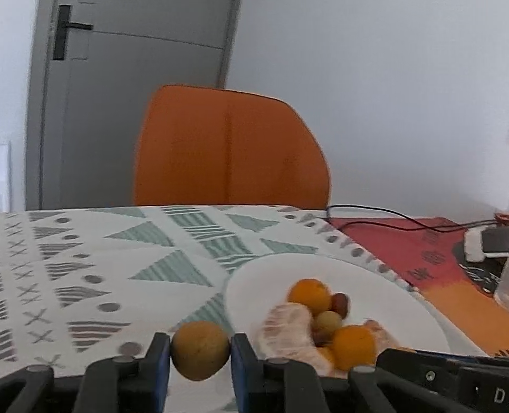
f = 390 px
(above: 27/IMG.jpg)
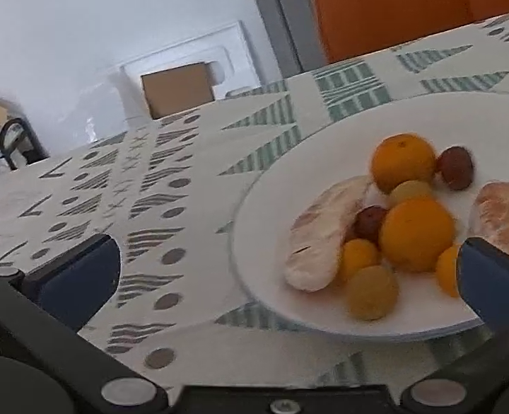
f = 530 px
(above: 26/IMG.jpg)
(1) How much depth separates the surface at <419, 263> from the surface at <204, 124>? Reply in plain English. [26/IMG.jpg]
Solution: I'd say 29 cm.
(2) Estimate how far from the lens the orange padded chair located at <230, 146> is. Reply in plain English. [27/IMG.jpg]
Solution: 88 cm from the camera.
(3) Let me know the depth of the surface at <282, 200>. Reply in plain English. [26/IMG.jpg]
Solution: Approximately 33 cm.
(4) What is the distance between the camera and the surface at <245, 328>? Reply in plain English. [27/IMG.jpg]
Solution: I'd estimate 28 cm.
